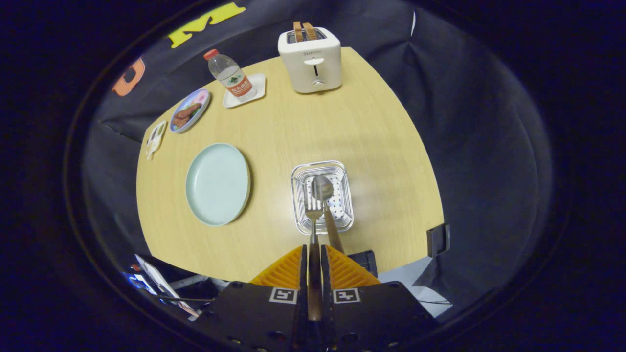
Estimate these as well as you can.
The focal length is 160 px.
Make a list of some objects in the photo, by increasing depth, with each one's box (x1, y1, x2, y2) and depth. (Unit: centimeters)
1. light green plate: [185, 143, 250, 226]; 32.0 cm
2. white square tray: [223, 74, 266, 108]; 36.8 cm

